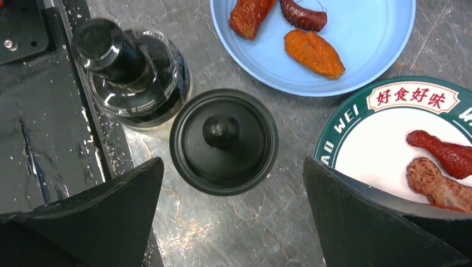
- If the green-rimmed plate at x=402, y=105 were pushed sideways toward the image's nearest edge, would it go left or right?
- right
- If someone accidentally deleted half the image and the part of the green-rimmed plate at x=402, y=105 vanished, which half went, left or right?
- right
